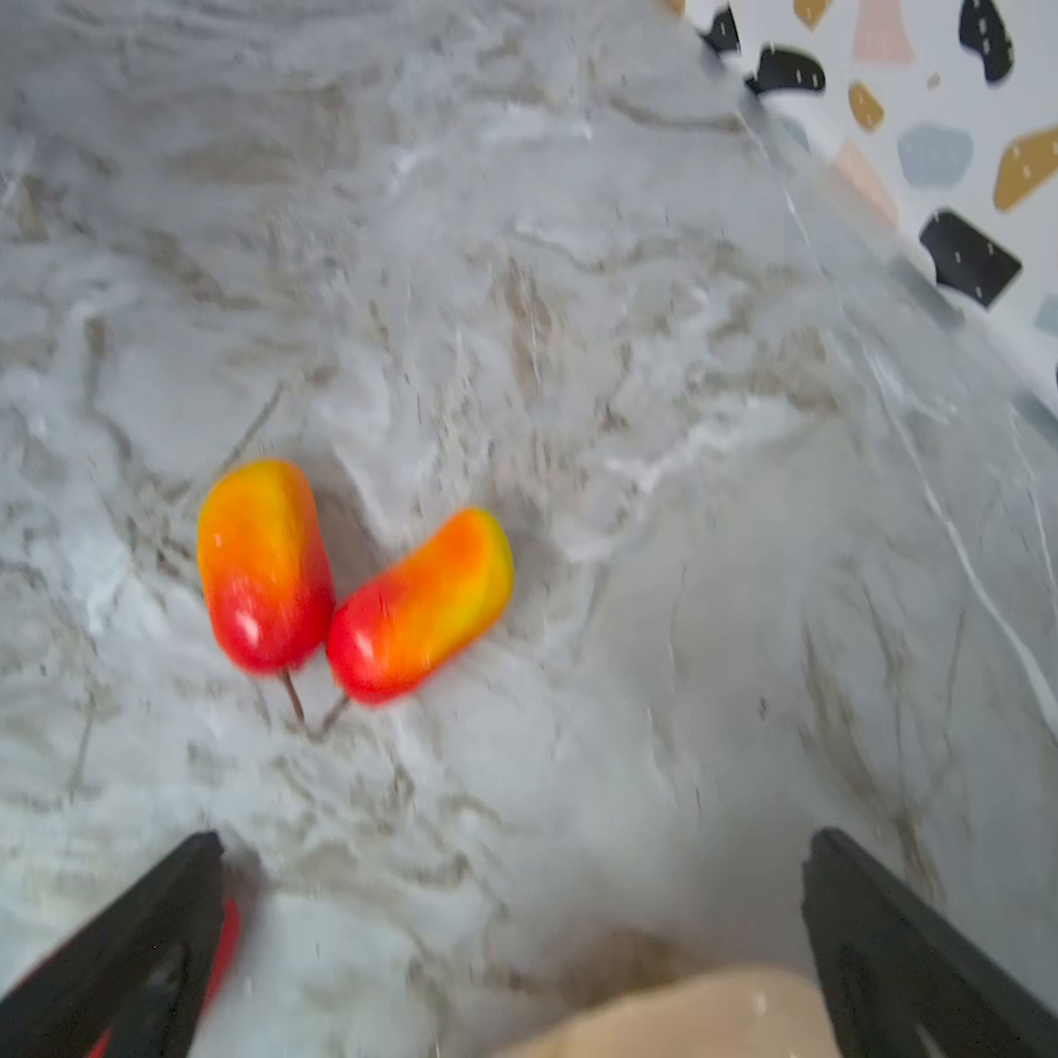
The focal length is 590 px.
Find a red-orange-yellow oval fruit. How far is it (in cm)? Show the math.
Position in the image: (262, 560)
Edges: (241, 468), (287, 669)
Apparent size = √((287 − 241)² + (669 − 468)²) = 206 px
Real size ≈ 7.4 cm
Distance from the camera = focal length × real size ÷ apparent size = 590 × 7.4 ÷ 206 = 21.2 cm
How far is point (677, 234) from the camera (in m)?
0.324
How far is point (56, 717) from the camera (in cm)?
22.8
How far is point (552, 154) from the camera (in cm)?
32.9
